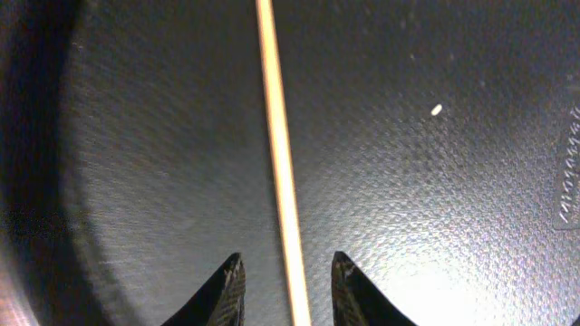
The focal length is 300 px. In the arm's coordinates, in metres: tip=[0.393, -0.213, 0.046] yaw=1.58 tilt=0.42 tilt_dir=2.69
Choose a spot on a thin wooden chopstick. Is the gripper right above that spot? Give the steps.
Thin wooden chopstick: pixel (268, 44)
Going straight down, the gripper lands at: (269, 225)
Gap right in the image ≈ -0.001 m
Gap up in the image ≈ 0.083 m
Image right, in the arm's axes = (cos(yaw), sin(yaw)) = (cos(1.58), sin(1.58)) = (-0.009, 1.000)
Image up, in the arm's axes = (-sin(yaw), cos(yaw)) = (-1.000, -0.009)
Move = gap right × image right + gap up × image up = -0.001 × (-0.009, 1.000) + 0.083 × (-1.000, -0.009) = (-0.083, -0.002) m
Target = tip + move = (0.393, -0.213) + (-0.083, -0.002) = (0.310, -0.215) m
Distance to move = √((-0.083)² + (-0.002)²) = 0.083 m
Lined up (within 0.02 m)? 0.083 ≥ 0.02, so no
